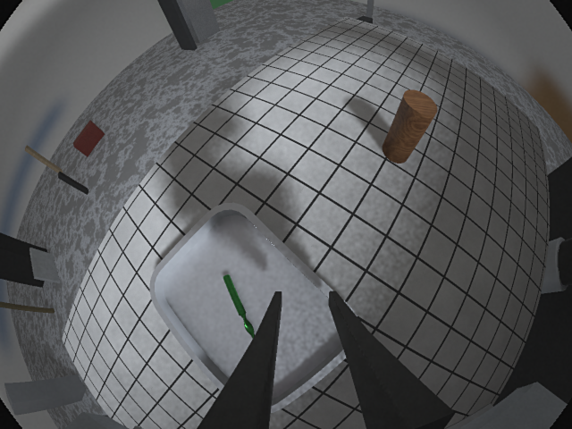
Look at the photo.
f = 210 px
How do the point at <257, 194> and the cylinder at <408, 125> compare, which is closer to the camera? Tell me briefly. Answer: The cylinder at <408, 125>, it seems.
At what distance from the camera does the tray at <255, 280> appear? Answer in a sentence. Answer: The depth is 18.9 cm.
Please compute the straight-line distance between the cylinder at <408, 125> and the point at <257, 194>. Tell me briefly. Answer: 16.6 cm
Is the camera closer to the point at <171, 265> than to the point at <369, 103>? Answer: yes
Find the depth of the point at <233, 198>. Tell me briefly. Answer: 22.2 cm.
Say the depth of the point at <106, 134>. Tell me briefly. Answer: About 172.2 cm.
